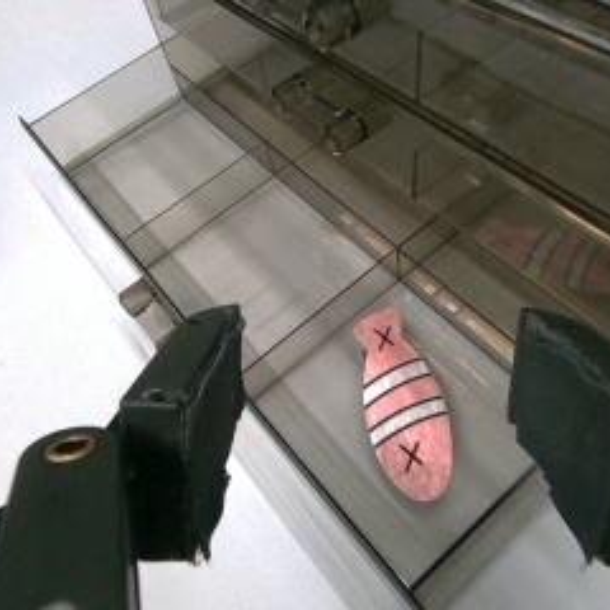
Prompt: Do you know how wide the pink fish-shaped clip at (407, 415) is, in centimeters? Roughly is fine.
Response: Looks like 2 cm.

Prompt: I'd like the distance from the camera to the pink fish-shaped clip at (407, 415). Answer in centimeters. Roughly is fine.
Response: About 16 cm.

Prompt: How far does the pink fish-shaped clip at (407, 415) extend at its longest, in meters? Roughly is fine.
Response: It's 0.06 m long.

